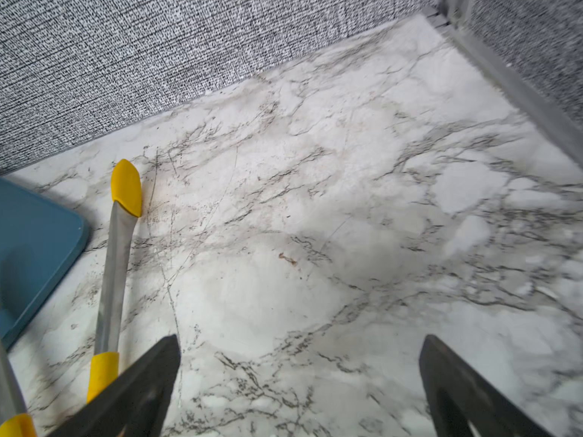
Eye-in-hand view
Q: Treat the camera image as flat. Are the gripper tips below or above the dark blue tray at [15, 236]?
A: In the camera image, the gripper tips are below the dark blue tray at [15, 236].
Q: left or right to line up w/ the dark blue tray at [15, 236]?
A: The answer is left.
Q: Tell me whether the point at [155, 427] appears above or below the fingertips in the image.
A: The point at [155, 427] appears below the fingertips in the image.
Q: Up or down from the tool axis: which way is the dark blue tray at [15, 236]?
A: Move down.
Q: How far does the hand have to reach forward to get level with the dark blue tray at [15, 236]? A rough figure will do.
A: 8 inches in the pointing direction.
